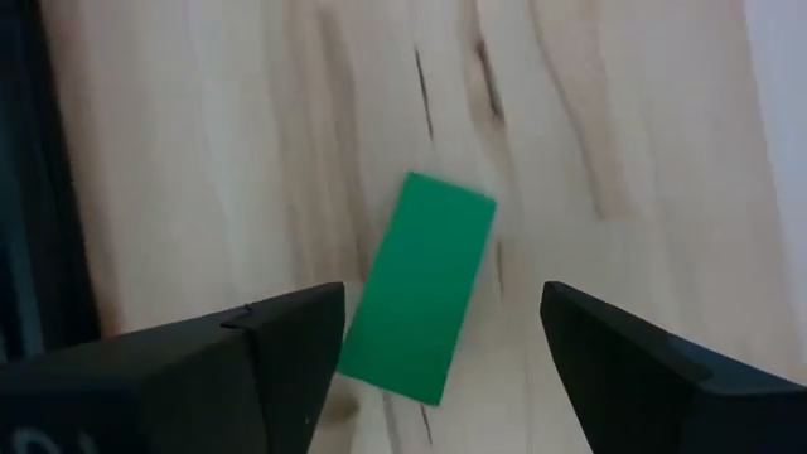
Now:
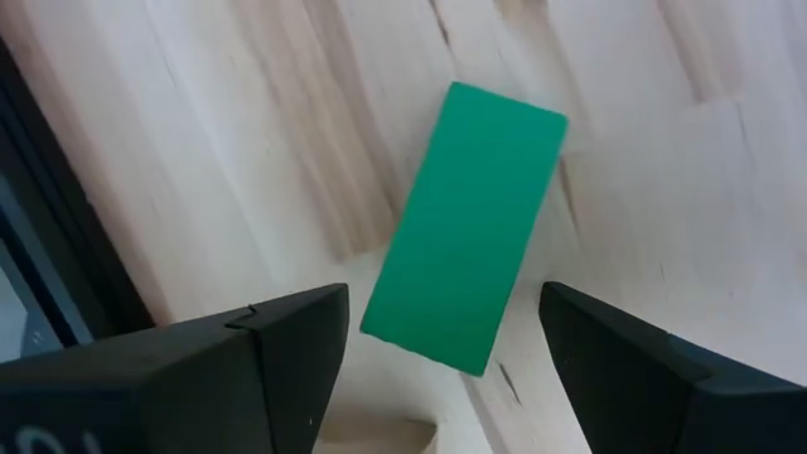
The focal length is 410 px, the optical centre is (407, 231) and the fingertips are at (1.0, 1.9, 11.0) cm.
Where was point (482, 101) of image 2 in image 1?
[433, 186]
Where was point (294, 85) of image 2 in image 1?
[304, 143]
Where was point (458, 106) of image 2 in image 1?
[415, 189]
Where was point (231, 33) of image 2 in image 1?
[263, 94]
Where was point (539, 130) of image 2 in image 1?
[475, 210]
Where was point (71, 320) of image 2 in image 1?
[27, 329]
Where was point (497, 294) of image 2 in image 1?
[448, 334]
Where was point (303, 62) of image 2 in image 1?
[316, 124]
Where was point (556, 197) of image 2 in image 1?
[490, 268]
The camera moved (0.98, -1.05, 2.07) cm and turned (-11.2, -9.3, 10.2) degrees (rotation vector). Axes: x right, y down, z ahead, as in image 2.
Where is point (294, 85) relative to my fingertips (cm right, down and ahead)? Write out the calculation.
Match in image 1: (304, 143)
Lens distortion: small
With the camera's turn undone = (304, 143) rotated by (11.2, 9.3, -10.2) degrees = (347, 74)
Shift in x = 347 - 294 = 53 px
Pixels from centre = 347 - 407 = -60 px
Depth = (focal length * move right - pixels from centre * move ahead) / shift = (410 * 0.98 - (-60) * 2.07) / 53 = (401.8 - (-124.2)) / 53 = 526 / 53 = 9.9 cm
Right of the camera = (x - centre x) * depth / focal length = (294 - 407) * 9.9 / 410 = -2.7 cm
Down from the camera = (y - centre y) * depth / focal length = (85 - 231) * 9.9 / 410 = -3.5 cm
From the fingertips = (right, down, depth) - fingertips = (-2.7, -3.5, 9.9) - (1.0, 1.9, 11.0) = (-3.7, -5.4, -1.1) cm
Would closing now pinch that exact spot? no
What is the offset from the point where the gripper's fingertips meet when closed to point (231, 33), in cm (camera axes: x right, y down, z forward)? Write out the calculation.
Match in image 1: (263, 94)
Lens distortion: small
With the camera's turn undone = (263, 94) rotated by (11.2, 9.3, -10.2) degrees = (296, 31)
Shift in x = 296 - 231 = 65 px
Pixels from centre = 296 - 407 = -111 px
Depth = (focal length * move right - pixels from centre * move ahead) / shift = (410 * 0.98 - (-111) * 2.07) / 65 = (401.8 - (-229.77)) / 65 = 631.57 / 65 = 9.7 cm
Right of the camera = (x - centre x) * depth / focal length = (231 - 407) * 9.7 / 410 = -4.2 cm
Down from the camera = (y - centre y) * depth / focal length = (33 - 231) * 9.7 / 410 = -4.7 cm
From the fingertips = (right, down, depth) - fingertips = (-4.2, -4.7, 9.7) - (1.0, 1.9, 11.0) = (-5.2, -6.6, -1.3) cm
Would closing now pinch that exact spot? no
